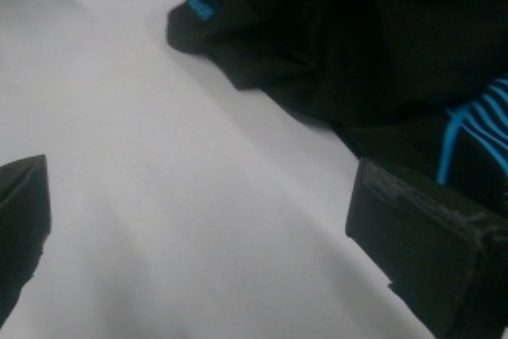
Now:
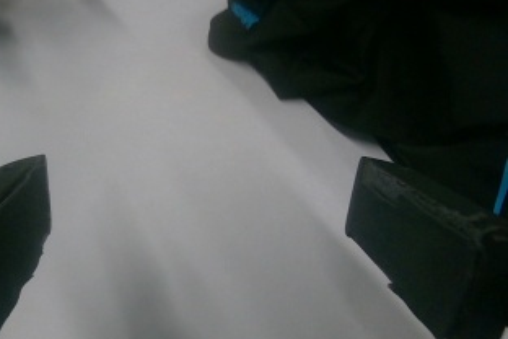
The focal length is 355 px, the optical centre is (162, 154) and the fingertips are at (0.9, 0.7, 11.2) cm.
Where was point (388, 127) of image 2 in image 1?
[339, 112]
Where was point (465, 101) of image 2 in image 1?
[406, 79]
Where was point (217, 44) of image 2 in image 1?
[175, 38]
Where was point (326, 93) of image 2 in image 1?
[280, 82]
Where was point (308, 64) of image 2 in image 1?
[263, 54]
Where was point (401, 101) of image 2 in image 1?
[349, 85]
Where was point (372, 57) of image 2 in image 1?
[321, 44]
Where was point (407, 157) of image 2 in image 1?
[358, 139]
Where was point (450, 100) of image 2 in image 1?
[392, 79]
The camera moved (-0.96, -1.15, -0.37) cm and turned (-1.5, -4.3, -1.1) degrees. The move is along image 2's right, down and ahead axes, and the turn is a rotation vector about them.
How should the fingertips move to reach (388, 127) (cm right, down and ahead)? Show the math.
Match in image 1: (339, 112)
Lens distortion: small
With the camera's turn undone = (339, 112) rotated by (1.5, 4.3, 1.1) degrees = (375, 104)
Shift in y = 104 - 127 = -23 px
Pixels from centre = 104 - 154 = -50 px
Depth = (focal length * move down - pixels from centre * move ahead) / shift = (355 * (-1.15) - (-50) * (-0.37)) / (-23) = (-408.25 - 18.5) / (-23) = -426.75 / (-23) = 18.6 cm
Right of the camera = (x - centre x) * depth / focal length = (388 - 162) * 18.6 / 355 = 11.8 cm
Down from the camera = (y - centre y) * depth / focal length = (127 - 154) * 18.6 / 355 = -1.4 cm
From the fingertips = (right, down, depth) - fingertips = (11.8, -1.4, 18.6) - (0.9, 0.7, 11.2) = (10.9, -2.1, 7.4) cm
Would closing now pinch that exact spot? no
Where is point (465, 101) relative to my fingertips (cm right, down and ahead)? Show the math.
Match in image 1: (406, 79)
Lens distortion: small
With the camera's turn undone = (406, 79) rotated by (1.5, 4.3, 1.1) degrees = (451, 70)
Shift in y = 70 - 101 = -31 px
Pixels from centre = 70 - 154 = -84 px
Depth = (focal length * move down - pixels from centre * move ahead) / shift = (355 * (-1.15) - (-84) * (-0.37)) / (-31) = (-408.25 - 31.08) / (-31) = -439.33 / (-31) = 14.2 cm
Right of the camera ≈ 12.3 cm
Down from the camera ≈ -2.1 cm
From the fingertips = (right, down, depth) - fingertips = (12.3, -2.1, 14.2) - (0.9, 0.7, 11.2) = (11.4, -2.8, 3.0) cm
Would closing now pinch that exact spot? no
